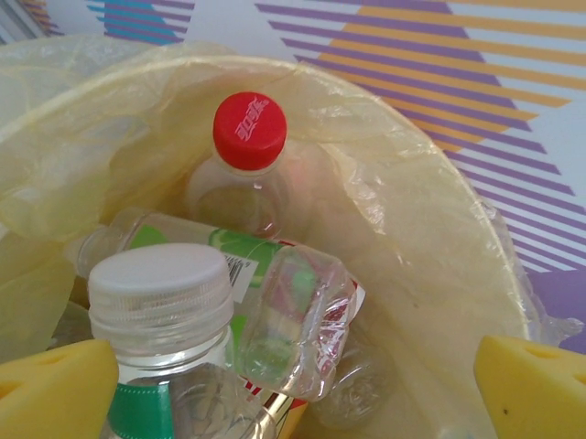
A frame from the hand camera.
1. Shift the hand to face the red cap: how much over and up or down?
a) left 17 mm; up 45 mm
b) left 17 mm; down 45 mm
a)
2. Suppose you drive the end effector forward by 40 mm. Would you still come up short of the red cap?
a) No
b) Yes
b)
3. In which direction and by how much should the end effector translate sideways to align with the green label seen at x=139, y=415?
a) right 47 mm
b) left 47 mm
b)
